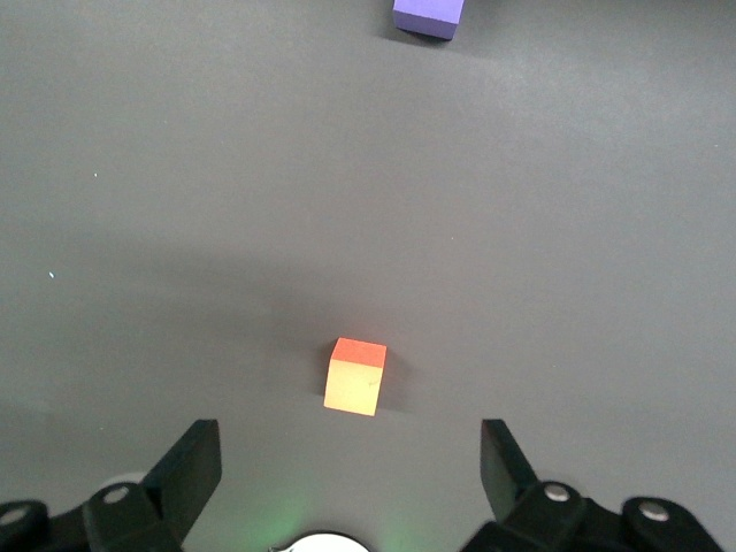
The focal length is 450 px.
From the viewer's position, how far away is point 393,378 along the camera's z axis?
0.559 m

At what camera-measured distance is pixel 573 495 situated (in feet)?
0.336

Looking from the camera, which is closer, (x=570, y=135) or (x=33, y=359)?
(x=570, y=135)

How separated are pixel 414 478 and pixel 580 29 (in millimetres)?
562

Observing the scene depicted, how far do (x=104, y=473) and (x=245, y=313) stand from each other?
1.123ft

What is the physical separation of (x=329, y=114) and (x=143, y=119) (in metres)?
0.215

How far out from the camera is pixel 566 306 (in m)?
0.516

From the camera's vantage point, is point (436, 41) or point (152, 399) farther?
point (152, 399)

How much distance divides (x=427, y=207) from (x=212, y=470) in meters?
0.397

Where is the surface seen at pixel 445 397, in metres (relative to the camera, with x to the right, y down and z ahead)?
(0.094, 0.150, 0.559)

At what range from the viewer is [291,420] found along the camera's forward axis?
0.587 m

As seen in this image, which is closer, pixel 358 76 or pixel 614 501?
pixel 358 76

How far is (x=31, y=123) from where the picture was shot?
516mm

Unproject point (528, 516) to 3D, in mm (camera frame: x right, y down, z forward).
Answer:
(35, 53, 98)

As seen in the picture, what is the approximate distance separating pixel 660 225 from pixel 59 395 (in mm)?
790

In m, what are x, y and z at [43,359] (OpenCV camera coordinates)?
(-0.445, 0.111, 0.597)

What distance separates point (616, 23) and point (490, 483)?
1.588 feet

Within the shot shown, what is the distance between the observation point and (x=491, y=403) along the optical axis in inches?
21.89

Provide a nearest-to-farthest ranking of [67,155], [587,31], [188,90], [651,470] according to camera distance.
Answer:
[587,31] → [188,90] → [67,155] → [651,470]

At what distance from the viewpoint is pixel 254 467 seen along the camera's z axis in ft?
2.009

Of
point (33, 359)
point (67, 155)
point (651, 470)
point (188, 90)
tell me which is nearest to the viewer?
point (188, 90)

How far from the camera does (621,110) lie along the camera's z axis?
0.457 metres

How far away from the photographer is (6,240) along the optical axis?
1.829 feet
